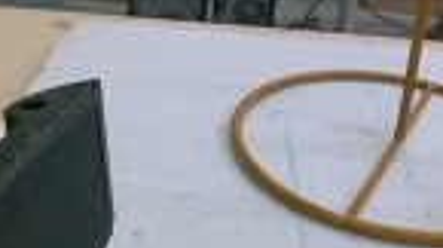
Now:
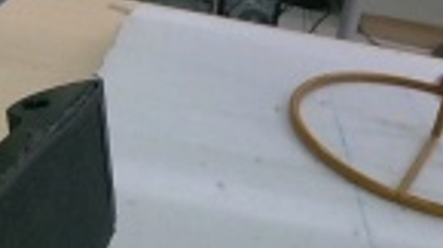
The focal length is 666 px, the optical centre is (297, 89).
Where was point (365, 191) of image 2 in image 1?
[308, 220]
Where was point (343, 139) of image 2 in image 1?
[292, 155]
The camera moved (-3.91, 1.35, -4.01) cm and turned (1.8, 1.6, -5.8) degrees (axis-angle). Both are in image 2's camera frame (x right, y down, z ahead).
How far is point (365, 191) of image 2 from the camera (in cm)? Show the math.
Match in image 1: (308, 220)
Lens distortion: small
Without the rotation = (308, 220) rotated by (-1.8, -1.6, 5.8) degrees = (275, 241)
Parallax in x = 275 - 365 = -90 px
Pixels from centre = 275 - 297 = -22 px
Depth = (focal length * move right - pixels from centre * move ahead) / parallax = (666 * (-3.91) - (-22) * (-4.01)) / (-90) = (-2604.06 - 88.22) / (-90) = -2692.28 / (-90) = 29.9 cm
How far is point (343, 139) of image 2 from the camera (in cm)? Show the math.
Match in image 1: (292, 155)
Lens distortion: small
Without the rotation = (292, 155) rotated by (-1.8, -1.6, 5.8) degrees = (266, 174)
Parallax in x = 266 - 343 = -77 px
Pixels from centre = 266 - 297 = -31 px
Depth = (focal length * move right - pixels from centre * move ahead) / parallax = (666 * (-3.91) - (-31) * (-4.01)) / (-77) = (-2604.06 - 124.31) / (-77) = -2728.37 / (-77) = 35.4 cm
